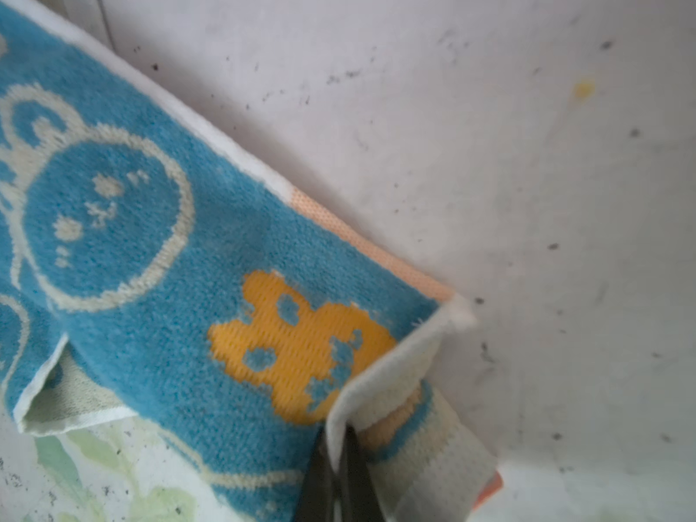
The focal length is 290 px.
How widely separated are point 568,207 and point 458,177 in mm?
29

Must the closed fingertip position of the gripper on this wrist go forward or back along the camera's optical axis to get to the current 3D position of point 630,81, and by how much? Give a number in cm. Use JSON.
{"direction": "back", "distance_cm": 1.8}

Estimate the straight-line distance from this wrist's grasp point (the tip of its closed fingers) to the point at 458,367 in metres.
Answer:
0.046

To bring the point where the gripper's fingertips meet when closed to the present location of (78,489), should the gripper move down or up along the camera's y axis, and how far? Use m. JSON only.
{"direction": "down", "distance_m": 0.071}

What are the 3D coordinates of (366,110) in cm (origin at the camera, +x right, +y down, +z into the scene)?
(0.5, -4.2, 9.1)

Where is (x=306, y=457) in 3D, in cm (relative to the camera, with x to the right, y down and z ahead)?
(-1.1, 5.1, 7.8)

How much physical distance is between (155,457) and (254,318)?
11.8 centimetres

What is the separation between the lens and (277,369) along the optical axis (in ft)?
0.261

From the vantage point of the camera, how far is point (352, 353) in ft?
0.274

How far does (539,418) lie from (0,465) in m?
0.323

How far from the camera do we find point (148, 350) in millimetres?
78

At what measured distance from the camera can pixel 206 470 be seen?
2.97 inches

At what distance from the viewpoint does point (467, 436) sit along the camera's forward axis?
0.087 metres

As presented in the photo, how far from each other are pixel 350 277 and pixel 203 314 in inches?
1.70

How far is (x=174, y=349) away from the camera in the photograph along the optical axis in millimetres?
78

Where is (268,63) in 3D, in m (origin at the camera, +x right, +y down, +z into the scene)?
(-0.026, -0.060, 0.097)

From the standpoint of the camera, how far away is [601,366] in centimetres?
8.2

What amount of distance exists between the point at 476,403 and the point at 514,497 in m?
0.032

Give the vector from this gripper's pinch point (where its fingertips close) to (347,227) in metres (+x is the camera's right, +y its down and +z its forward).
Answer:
(0.004, -0.065, 0.001)

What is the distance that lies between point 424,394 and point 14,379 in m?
0.172

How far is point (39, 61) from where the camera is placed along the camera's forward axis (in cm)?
9.0

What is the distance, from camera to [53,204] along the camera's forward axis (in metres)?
0.080
